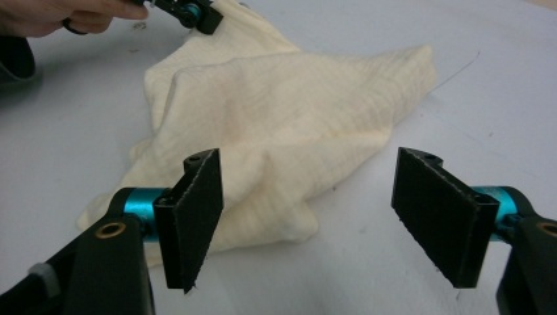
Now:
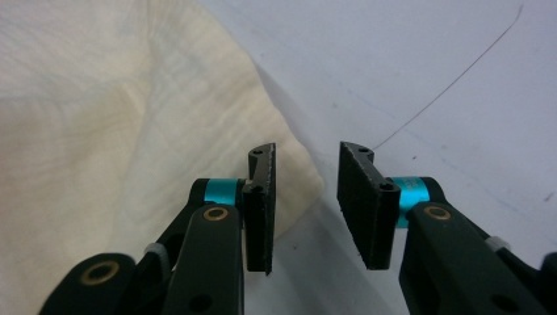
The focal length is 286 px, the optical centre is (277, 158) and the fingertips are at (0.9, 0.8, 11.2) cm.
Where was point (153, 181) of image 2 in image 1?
[283, 115]
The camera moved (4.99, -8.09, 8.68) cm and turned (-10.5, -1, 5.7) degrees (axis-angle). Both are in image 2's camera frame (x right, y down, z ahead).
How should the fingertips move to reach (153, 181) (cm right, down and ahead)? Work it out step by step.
Match in image 1: (283, 115)
Lens distortion: small
With the camera's turn undone = (283, 115) rotated by (10.5, 1, -5.7) degrees = (281, 59)
Disparity in x = 281 - 153 = 128 px
Pixels from centre = 281 - 277 = 4 px
Depth = (focal length · move right - pixels from centre · move ahead) / disparity = (286 · 4.99 - 4 · 8.68) / 128 = (1427.14 - 34.72) / 128 = 1392.42 / 128 = 10.9 cm
Right of the camera = (x - centre x) · depth / focal length = (153 - 277) · 10.9 / 286 = -4.7 cm
Down from the camera = (y - centre y) · depth / focal length = (181 - 158) · 10.9 / 286 = 0.9 cm
Offset = (right, down, depth) - fingertips = (-4.7, 0.9, 10.9) - (0.9, 0.8, 11.2) = (-5.6, 0.1, -0.3) cm
Would the fingertips close on that exact spot? no
